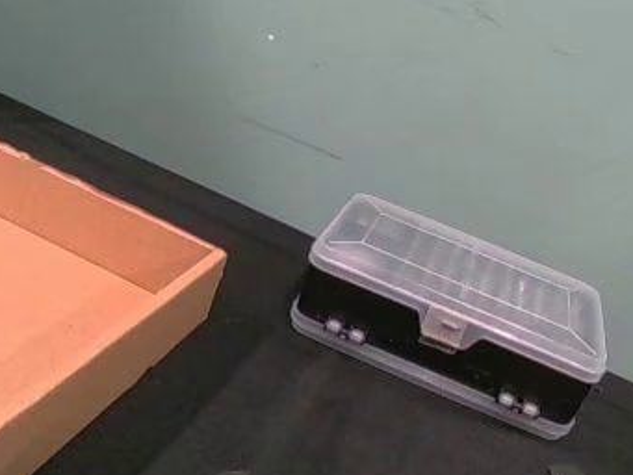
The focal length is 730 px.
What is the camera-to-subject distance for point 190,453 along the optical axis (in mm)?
289

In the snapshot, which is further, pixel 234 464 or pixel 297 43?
pixel 297 43

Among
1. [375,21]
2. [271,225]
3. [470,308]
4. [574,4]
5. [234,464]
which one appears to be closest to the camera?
[234,464]

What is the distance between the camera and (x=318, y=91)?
0.722 meters

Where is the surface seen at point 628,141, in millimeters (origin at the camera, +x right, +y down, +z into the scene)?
(274, -84, 629)

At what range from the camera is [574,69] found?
0.625m

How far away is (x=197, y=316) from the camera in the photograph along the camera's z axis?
0.354 metres

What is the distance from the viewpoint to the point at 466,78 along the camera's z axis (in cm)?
66.3

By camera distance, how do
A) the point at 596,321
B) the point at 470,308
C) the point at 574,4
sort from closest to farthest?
the point at 470,308 < the point at 596,321 < the point at 574,4

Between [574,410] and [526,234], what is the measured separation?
1.180ft

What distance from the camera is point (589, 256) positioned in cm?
67.8

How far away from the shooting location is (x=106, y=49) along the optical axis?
796 millimetres

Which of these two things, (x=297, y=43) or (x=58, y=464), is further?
(x=297, y=43)

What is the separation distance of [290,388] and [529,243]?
0.422m

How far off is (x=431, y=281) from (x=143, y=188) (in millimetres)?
198

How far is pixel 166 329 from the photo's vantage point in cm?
31.9

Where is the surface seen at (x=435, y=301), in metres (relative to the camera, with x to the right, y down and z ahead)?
(0.058, 0.031, 0.355)

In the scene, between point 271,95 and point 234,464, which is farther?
point 271,95

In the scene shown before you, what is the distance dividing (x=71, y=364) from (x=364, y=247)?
0.171 meters

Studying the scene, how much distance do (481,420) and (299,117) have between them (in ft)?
1.459

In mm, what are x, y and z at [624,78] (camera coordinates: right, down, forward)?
(264, -136, 613)

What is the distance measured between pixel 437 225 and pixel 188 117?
434 millimetres

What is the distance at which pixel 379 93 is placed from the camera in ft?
2.296
